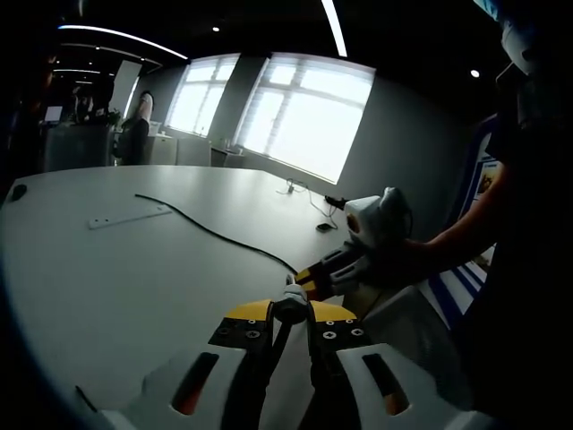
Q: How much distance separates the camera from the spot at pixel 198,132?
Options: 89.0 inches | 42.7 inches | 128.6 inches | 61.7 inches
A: 128.6 inches
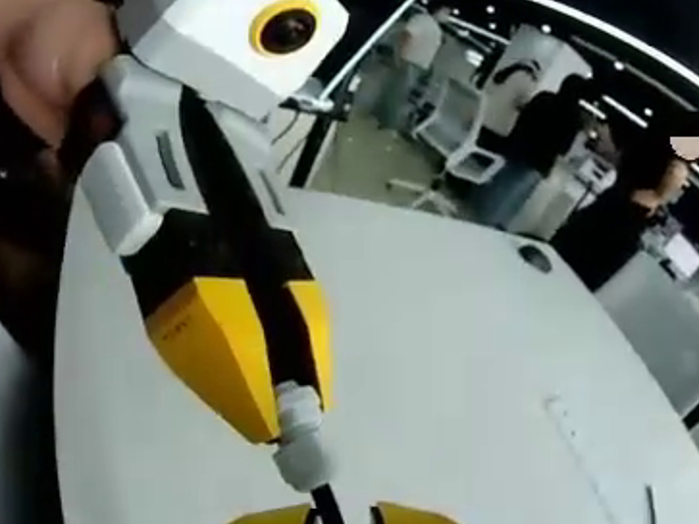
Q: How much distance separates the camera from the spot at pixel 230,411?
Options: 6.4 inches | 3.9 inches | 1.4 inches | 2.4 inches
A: 3.9 inches
